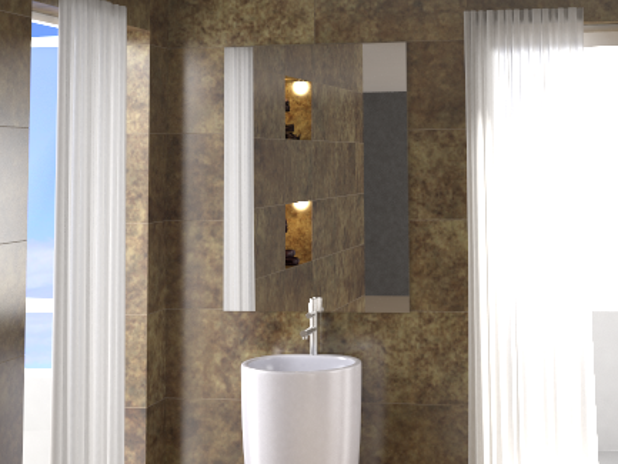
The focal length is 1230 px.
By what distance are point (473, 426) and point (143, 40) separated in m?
2.00

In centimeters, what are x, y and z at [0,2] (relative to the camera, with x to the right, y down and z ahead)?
(-95, -71, 384)

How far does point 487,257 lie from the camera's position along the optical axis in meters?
4.87

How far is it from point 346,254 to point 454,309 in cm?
48

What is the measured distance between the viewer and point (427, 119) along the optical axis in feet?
16.2

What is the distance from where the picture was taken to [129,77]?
16.5 ft

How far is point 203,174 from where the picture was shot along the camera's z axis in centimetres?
518

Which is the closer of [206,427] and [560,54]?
[560,54]

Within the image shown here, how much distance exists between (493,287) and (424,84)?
0.84 metres

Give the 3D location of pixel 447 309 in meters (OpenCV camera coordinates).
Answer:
(0.55, 0.30, 4.95)

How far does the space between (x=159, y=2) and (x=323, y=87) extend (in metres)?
0.77

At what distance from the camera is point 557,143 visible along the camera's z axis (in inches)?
188

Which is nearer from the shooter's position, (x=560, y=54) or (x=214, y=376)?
(x=560, y=54)

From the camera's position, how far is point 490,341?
16.0 feet

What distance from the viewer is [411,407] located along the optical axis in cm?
501

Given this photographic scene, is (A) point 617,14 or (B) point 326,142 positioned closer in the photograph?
(A) point 617,14

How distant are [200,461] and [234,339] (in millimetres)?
506

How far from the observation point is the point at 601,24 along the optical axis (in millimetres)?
4842

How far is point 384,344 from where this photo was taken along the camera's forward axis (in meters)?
5.03

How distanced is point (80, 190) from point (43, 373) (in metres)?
1.06

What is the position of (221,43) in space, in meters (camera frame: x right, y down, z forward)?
(-0.36, -0.78, 5.13)
